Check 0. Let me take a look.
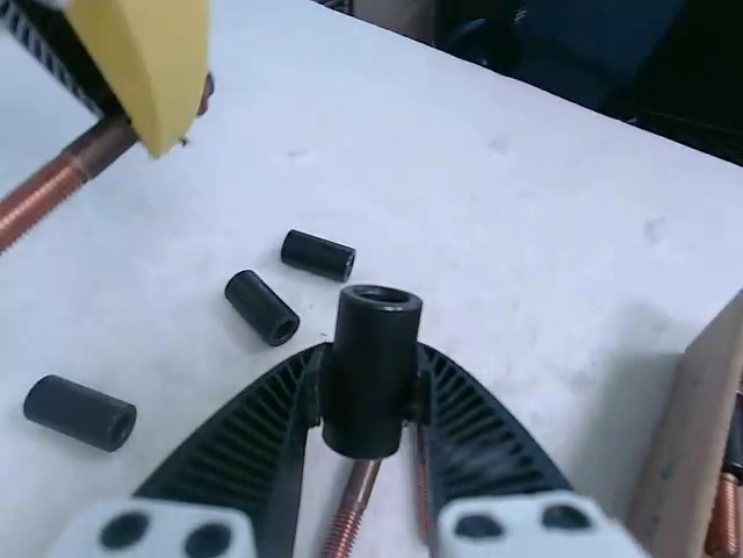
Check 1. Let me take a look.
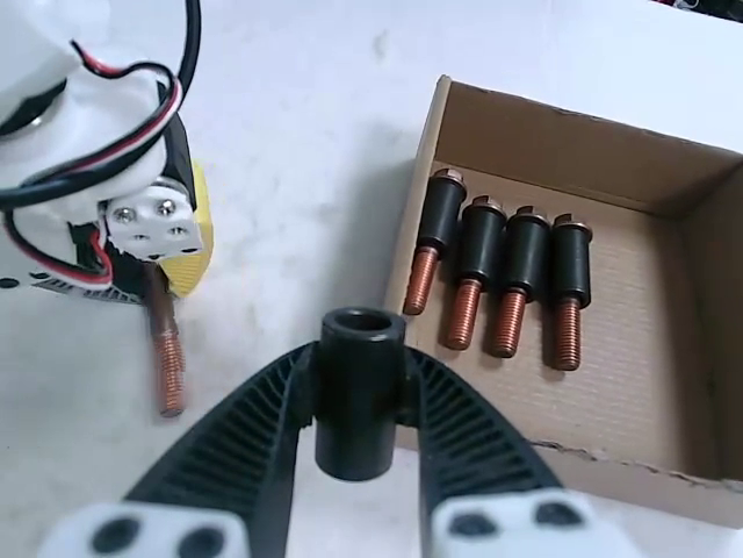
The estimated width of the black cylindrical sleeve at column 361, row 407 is 0.02 m.
